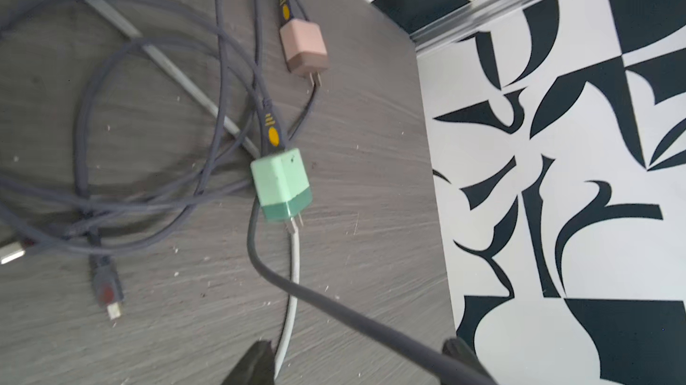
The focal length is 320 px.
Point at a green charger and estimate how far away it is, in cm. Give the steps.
Position in the image: (278, 171)
Edges: (273, 154), (290, 218)
Span in the image = √((290 − 273)² + (218 − 154)²) = 66 px
True span ≈ 4.8 cm
Distance = focal length × true span / span in the image = 320 × 4.8 / 66 = 23.3 cm
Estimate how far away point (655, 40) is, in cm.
45.1
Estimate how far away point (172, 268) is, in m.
0.212
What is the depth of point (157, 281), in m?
0.204
